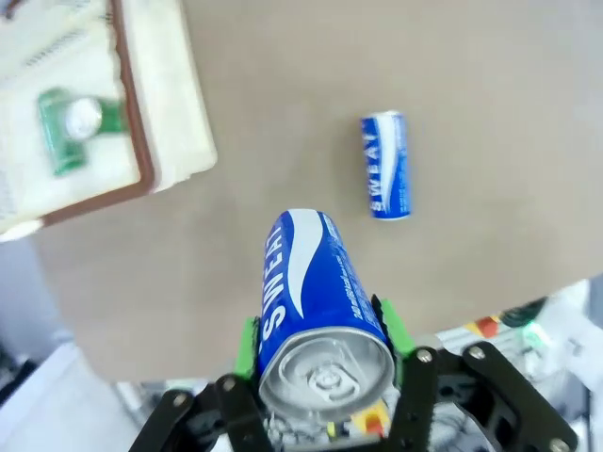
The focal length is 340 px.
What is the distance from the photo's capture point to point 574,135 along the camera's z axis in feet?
1.391

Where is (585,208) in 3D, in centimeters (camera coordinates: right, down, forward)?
(50.5, -4.1, 46.0)

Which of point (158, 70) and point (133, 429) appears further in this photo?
point (133, 429)

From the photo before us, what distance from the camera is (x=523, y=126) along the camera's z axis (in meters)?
0.425

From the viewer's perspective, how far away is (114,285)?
497 mm

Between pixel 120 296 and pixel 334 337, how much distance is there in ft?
1.630

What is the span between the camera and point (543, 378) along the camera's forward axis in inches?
27.34

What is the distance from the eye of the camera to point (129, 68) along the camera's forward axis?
0.222 m

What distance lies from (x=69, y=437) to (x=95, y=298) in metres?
1.400

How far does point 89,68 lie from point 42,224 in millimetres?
278

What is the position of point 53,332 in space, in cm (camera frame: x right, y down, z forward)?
(-155.6, 63.2, 166.1)

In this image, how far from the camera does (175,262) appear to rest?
48.4 cm

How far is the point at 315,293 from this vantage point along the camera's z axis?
0.137m

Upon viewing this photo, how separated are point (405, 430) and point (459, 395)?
0.120ft

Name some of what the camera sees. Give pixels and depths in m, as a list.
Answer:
- green can (73,127): 0.298 m

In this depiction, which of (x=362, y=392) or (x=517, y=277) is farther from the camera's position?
(x=517, y=277)

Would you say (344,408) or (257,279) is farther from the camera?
(257,279)

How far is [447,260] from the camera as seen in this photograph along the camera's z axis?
0.484m
